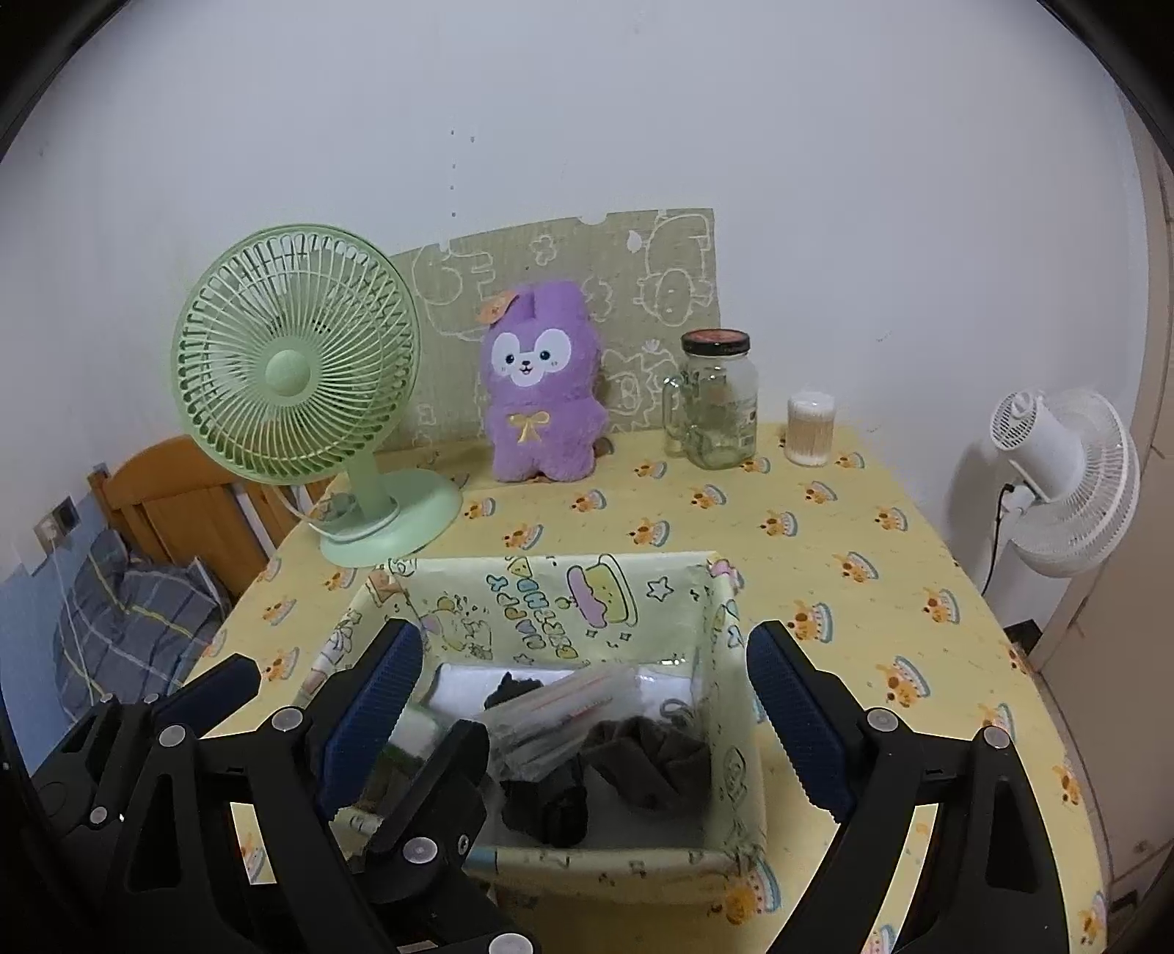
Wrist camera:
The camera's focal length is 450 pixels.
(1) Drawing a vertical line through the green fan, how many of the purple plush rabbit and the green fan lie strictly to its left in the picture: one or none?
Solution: None.
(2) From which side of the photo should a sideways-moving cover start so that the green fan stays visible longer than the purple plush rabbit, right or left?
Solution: Right.
